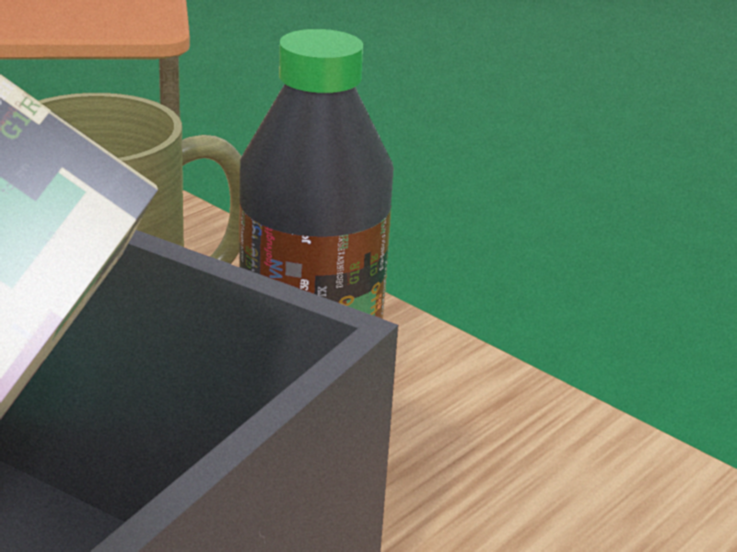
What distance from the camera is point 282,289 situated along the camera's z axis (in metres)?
0.37

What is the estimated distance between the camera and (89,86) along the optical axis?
9.338ft

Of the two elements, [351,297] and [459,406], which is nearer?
[351,297]

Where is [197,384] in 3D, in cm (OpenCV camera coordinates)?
(-5.5, 3.5, 40.3)

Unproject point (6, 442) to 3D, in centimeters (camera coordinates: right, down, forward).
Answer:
(-13.6, 6.2, 47.3)

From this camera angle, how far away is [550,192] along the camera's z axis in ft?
8.18

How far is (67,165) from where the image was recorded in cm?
26.4

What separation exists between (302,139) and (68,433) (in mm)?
135

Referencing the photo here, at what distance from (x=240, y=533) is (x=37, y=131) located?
0.372 feet

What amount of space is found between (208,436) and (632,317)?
1.75 m

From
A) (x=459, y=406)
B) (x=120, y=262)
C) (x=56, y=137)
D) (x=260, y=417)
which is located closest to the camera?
(x=56, y=137)

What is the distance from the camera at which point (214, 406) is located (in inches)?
15.88

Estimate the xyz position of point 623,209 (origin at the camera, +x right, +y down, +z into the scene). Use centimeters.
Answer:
(49.5, -13.0, 244.7)

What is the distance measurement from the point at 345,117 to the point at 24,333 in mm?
219

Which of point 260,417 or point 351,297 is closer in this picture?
point 260,417

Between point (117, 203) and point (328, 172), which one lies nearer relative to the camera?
point (117, 203)

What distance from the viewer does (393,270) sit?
2.19 meters

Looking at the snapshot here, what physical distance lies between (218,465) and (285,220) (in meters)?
0.17

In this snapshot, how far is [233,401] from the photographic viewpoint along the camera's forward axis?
0.40 meters

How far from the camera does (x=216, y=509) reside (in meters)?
0.30

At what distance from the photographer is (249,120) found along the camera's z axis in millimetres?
2723

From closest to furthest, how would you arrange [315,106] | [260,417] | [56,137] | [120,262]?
1. [56,137]
2. [260,417]
3. [120,262]
4. [315,106]

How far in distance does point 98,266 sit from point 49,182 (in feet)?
0.07
